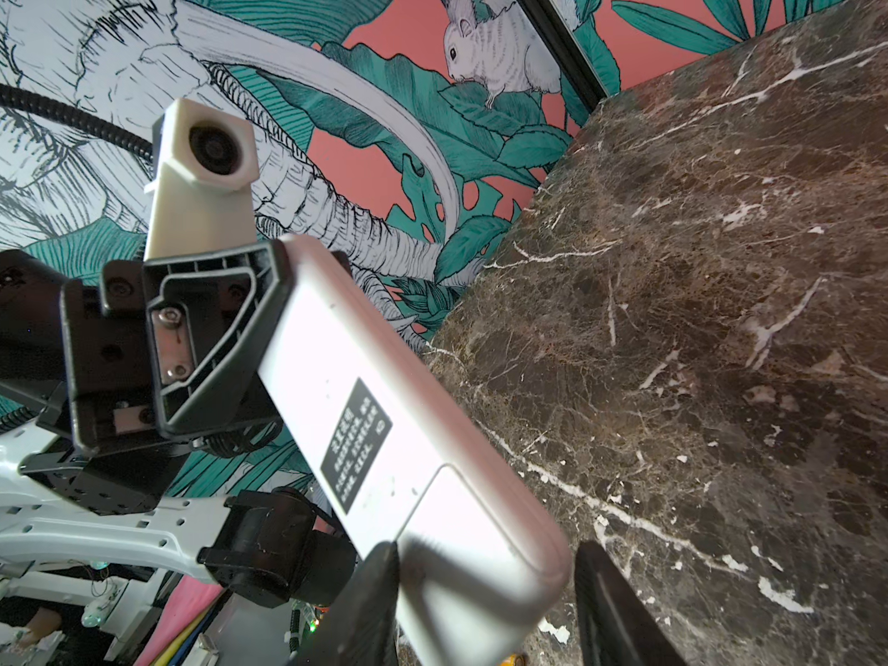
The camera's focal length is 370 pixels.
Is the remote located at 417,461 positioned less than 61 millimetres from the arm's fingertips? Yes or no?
yes
